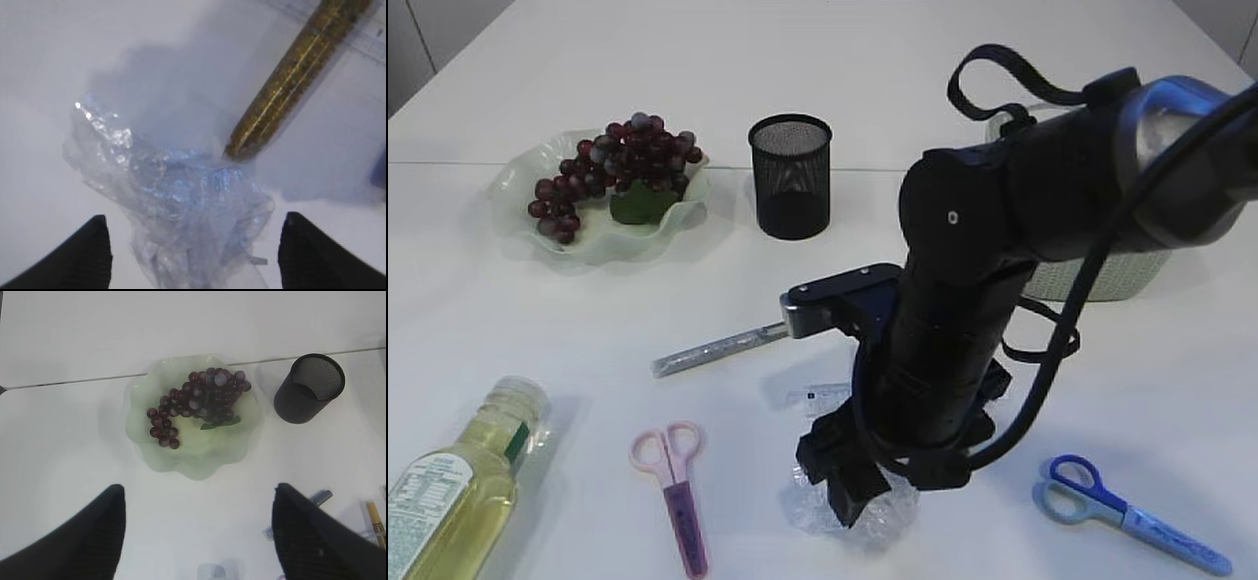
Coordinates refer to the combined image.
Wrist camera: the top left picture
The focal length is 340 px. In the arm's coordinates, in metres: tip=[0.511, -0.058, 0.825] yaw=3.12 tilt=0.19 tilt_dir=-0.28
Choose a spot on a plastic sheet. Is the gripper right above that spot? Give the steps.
Plastic sheet: at (174, 220)
Spot straight below the gripper: (205, 181)
Offset right in the picture ~ -0.014 m
Offset up in the picture ~ -0.021 m
Picture right, in the arm's axes = (cos(yaw), sin(yaw)) = (cos(3.12), sin(3.12)) = (-1.000, 0.022)
Picture up, in the arm's axes = (-sin(yaw), cos(yaw)) = (-0.022, -1.000)
Move = offset right * picture right + offset up * picture up = -0.014 * (-1.000, 0.022) + (-0.021) * (-0.022, -1.000) = (0.014, 0.021) m
New position = tip + move = (0.511, -0.058) + (0.014, 0.021) = (0.525, -0.037) m
Length of the move = sqrt(0.014**2 + 0.021**2) = 0.025 m
Lined up (within 0.02 m)? 0.025 >= 0.02, so no
